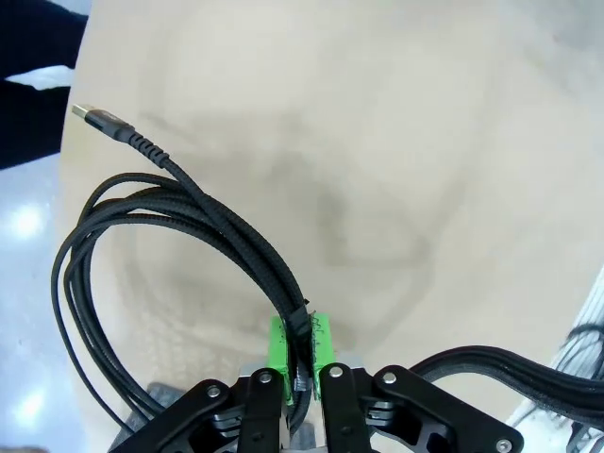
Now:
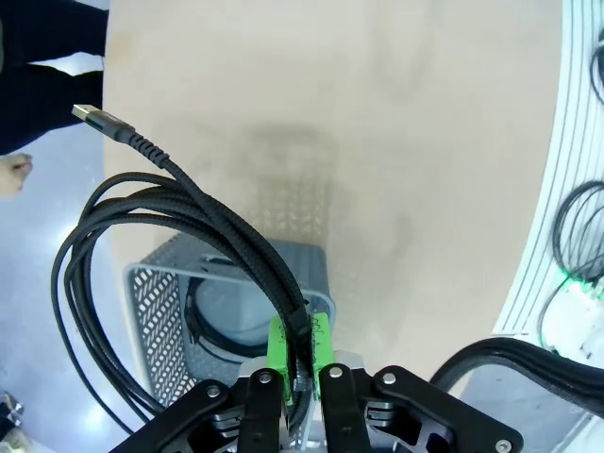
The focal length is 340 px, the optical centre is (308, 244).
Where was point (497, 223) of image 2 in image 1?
[494, 406]
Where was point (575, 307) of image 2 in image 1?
[537, 436]
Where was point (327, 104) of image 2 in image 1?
[354, 297]
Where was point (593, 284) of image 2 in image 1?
[559, 414]
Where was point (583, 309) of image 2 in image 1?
[545, 440]
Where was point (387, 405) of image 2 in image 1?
on the gripper
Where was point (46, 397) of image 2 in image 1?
out of view
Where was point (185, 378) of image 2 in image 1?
out of view
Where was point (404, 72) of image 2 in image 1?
[454, 269]
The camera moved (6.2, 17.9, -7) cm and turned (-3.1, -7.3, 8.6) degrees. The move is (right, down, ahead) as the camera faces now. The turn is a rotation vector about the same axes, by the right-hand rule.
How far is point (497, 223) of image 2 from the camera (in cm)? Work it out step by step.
In image 1: (494, 406)
Lens distortion: too large to triangulate
Depth by eye ≈ 40.9 cm
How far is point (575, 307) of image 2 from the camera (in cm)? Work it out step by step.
In image 1: (537, 436)
Lens distortion: too large to triangulate
Depth by eye ≈ 56.8 cm
